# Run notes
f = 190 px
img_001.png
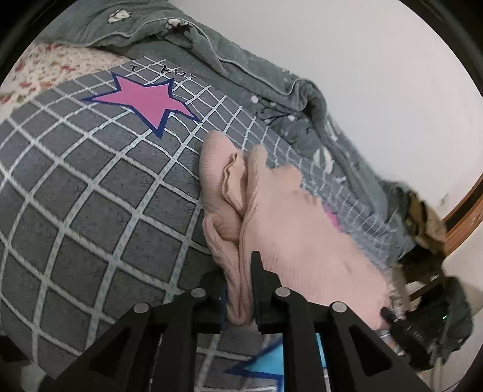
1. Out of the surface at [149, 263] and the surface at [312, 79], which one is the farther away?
That's the surface at [312, 79].
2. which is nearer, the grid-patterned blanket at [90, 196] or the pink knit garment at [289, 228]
The grid-patterned blanket is nearer the lens.
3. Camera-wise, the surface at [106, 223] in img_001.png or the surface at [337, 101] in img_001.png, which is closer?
The surface at [106, 223] in img_001.png is nearer the lens.
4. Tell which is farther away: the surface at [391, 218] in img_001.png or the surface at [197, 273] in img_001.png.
I'd go with the surface at [391, 218] in img_001.png.
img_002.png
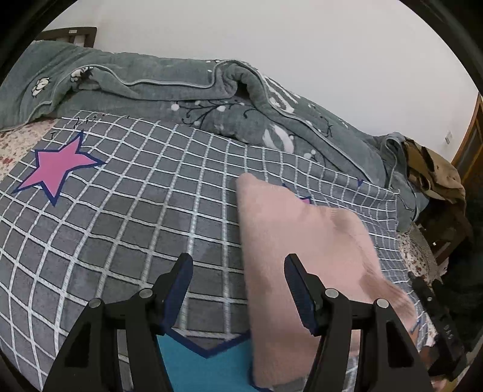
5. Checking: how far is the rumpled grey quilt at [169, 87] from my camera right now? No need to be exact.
Around 351 mm.
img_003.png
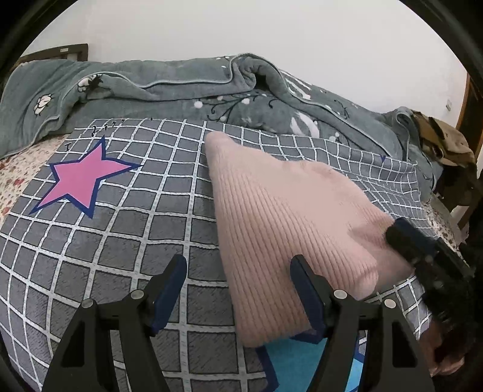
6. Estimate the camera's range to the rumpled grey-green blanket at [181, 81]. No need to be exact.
The rumpled grey-green blanket at [181, 81] sits about 343 mm away.
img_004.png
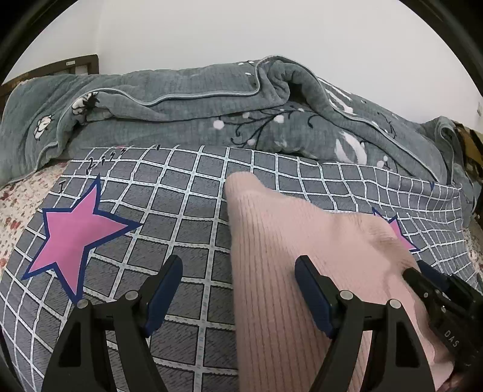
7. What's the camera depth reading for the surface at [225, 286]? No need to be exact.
That's 156 mm.
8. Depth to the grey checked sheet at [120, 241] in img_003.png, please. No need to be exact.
It's roughly 150 mm from the lens.
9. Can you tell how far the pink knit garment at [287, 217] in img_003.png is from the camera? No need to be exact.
144 mm or so.
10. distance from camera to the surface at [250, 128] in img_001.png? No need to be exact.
The camera is 379 mm from the surface at [250, 128] in img_001.png.
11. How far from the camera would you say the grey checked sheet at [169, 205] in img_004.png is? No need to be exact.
It's about 218 mm away.
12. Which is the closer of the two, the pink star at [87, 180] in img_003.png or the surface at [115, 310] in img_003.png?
The closer one is the surface at [115, 310] in img_003.png.
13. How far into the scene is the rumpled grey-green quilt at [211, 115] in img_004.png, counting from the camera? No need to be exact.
It's 304 mm away.
